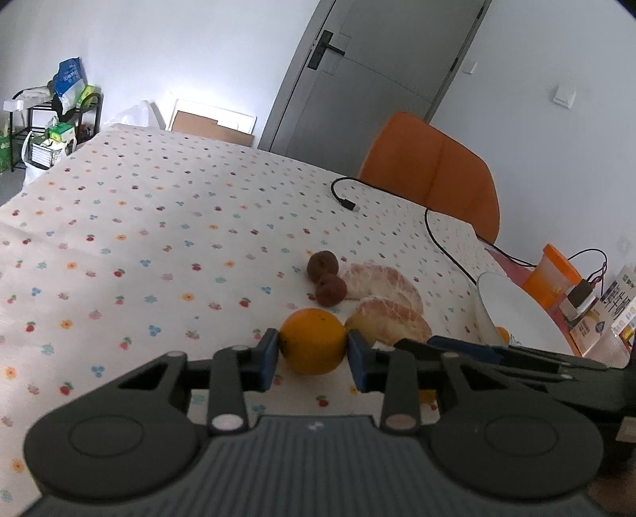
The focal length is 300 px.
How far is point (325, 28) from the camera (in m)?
1.154
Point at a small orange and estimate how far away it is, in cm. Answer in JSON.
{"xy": [313, 341], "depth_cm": 13.7}
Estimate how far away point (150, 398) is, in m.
0.062
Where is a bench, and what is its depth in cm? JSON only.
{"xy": [159, 207], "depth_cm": 23.2}
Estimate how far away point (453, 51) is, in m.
1.266
